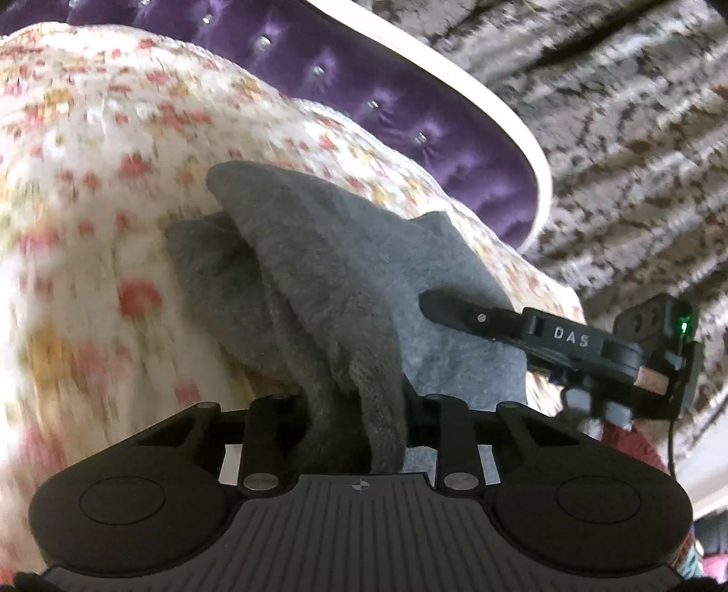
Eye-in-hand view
How far back from the lens is the surface at column 128, row 280 in cm? A rough figure will do. 14
quick q: the surface at column 115, row 430 under 8 centimeters from the cam? no
Tell me the distance between the surface at column 146, row 51 and the surface at column 572, row 181. Use cm. A rough figure will do. 78
Is it the case that the surface at column 385, row 129 lies farther from the camera than the surface at column 572, row 181? no
